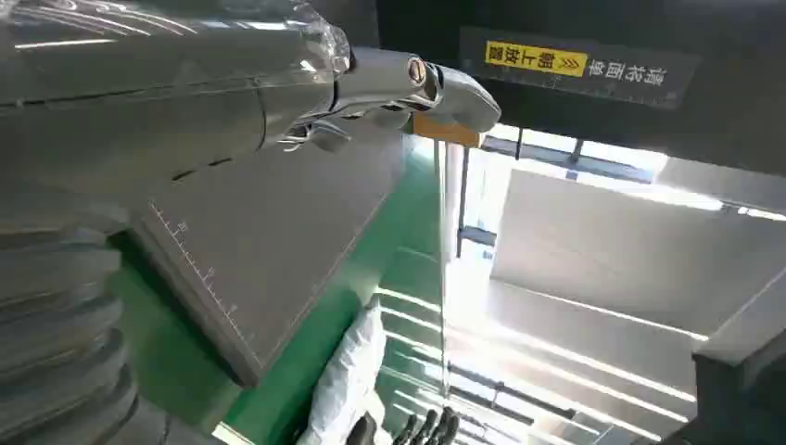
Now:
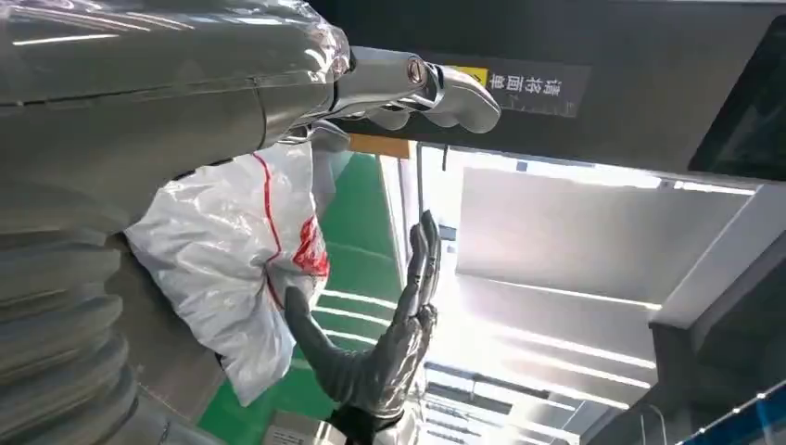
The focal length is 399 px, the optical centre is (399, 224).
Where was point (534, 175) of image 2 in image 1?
[583, 185]
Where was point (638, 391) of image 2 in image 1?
[673, 424]
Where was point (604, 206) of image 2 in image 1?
[656, 225]
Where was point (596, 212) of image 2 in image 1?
[646, 231]
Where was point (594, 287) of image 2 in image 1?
[635, 310]
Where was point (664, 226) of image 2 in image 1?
[720, 253]
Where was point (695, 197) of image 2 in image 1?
[761, 226]
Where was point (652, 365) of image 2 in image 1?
[692, 399]
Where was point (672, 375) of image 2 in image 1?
[712, 412]
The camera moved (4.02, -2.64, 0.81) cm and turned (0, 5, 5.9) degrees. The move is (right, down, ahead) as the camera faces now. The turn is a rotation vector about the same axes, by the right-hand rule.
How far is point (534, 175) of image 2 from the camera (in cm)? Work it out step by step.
In image 1: (583, 185)
Lens distortion: small
Corrected for the turn = (583, 185) rotated by (0, -5, -5.9) degrees = (538, 170)
Parallax in y = 170 − 175 = -5 px, too small to triangulate
Estimated depth ≈ 261.2 cm
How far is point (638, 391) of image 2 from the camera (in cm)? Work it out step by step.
In image 1: (673, 424)
Lens distortion: small
Corrected for the turn = (673, 424) rotated by (0, -5, -5.9) degrees = (642, 387)
Parallax in x = 642 − 638 = 4 px, too small to triangulate
Estimated depth ≈ 303.8 cm
